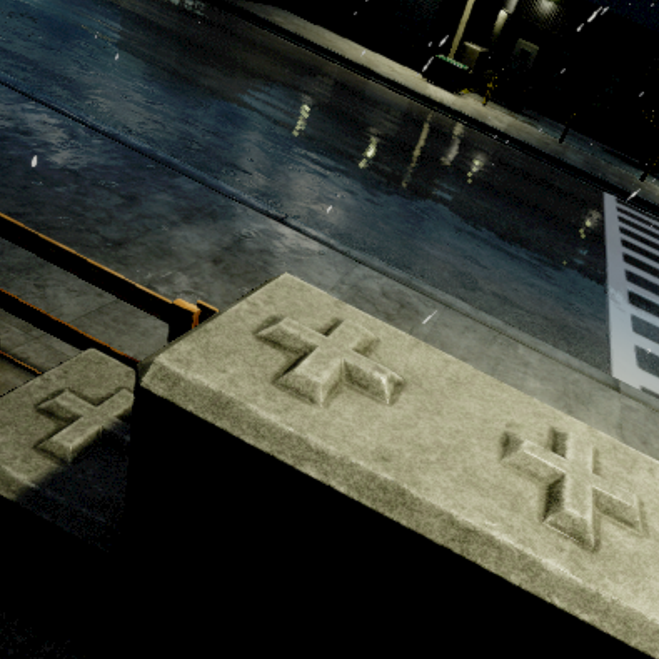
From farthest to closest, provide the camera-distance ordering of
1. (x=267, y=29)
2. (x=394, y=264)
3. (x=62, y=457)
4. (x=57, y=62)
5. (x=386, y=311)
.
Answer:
(x=267, y=29), (x=57, y=62), (x=394, y=264), (x=386, y=311), (x=62, y=457)

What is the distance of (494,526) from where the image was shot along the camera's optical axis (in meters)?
1.54

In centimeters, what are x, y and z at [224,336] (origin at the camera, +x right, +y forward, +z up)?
(-36, 197, -3)

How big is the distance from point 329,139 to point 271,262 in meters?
7.12

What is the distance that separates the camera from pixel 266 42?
20.1m

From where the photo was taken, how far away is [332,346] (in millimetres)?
2006

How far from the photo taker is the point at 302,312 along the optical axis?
2240 millimetres

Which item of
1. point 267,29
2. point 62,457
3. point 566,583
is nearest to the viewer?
point 566,583

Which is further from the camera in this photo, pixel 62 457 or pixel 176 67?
pixel 176 67

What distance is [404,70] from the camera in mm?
24650

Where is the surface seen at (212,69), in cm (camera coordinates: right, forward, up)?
(-275, 1438, 628)

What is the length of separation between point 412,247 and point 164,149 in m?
4.17

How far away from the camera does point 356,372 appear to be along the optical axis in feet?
6.37

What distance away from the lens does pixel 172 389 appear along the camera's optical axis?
1741 mm

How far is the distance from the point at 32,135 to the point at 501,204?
9591mm

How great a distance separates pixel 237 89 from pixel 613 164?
1935 centimetres

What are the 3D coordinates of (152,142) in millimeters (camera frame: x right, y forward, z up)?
(-2696, 9172, 2858)

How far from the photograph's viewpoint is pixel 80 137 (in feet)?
25.6

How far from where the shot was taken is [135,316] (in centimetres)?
496

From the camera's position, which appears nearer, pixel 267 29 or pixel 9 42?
pixel 9 42

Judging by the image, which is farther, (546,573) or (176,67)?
(176,67)

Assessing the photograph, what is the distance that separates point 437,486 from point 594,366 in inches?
266

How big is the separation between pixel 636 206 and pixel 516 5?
23.0 metres
